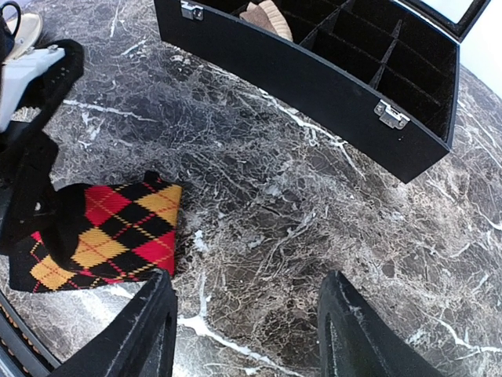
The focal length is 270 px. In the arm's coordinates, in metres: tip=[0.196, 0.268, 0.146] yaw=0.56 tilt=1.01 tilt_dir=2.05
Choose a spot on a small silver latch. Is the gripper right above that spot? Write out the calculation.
Small silver latch: at (391, 117)
Spot straight below the gripper: (228, 292)
Offset right in the picture ≈ 0.129 m
Offset up in the picture ≈ 0.129 m
Picture right, in the arm's axes = (cos(yaw), sin(yaw)) = (cos(0.56), sin(0.56)) = (0.847, 0.531)
Picture up, in the arm's axes = (-sin(yaw), cos(yaw)) = (-0.531, 0.847)
Move = offset right × picture right + offset up × picture up = 0.129 × (0.847, 0.531) + 0.129 × (-0.531, 0.847) = (0.041, 0.178) m
Goal = tip + move = (0.196, 0.268) + (0.041, 0.178) = (0.237, 0.446) m
Distance to move = √(0.041² + 0.178²) = 0.183 m
Lined up (within 0.02 m)? 0.183 ≥ 0.02, so no
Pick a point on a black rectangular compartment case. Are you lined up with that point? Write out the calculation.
Black rectangular compartment case: at (370, 67)
Spot straight below the gripper: (228, 292)
Offset right in the picture ≈ 0.150 m
Offset up in the picture ≈ 0.222 m
Picture right, in the arm's axes = (cos(yaw), sin(yaw)) = (cos(0.56), sin(0.56)) = (0.847, 0.531)
Picture up, in the arm's axes = (-sin(yaw), cos(yaw)) = (-0.531, 0.847)
Move = offset right × picture right + offset up × picture up = 0.150 × (0.847, 0.531) + 0.222 × (-0.531, 0.847) = (0.009, 0.268) m
Goal = tip + move = (0.196, 0.268) + (0.009, 0.268) = (0.205, 0.536) m
Distance to move = √(0.009² + 0.268²) = 0.268 m
Lined up (within 0.02 m)? 0.268 ≥ 0.02, so no
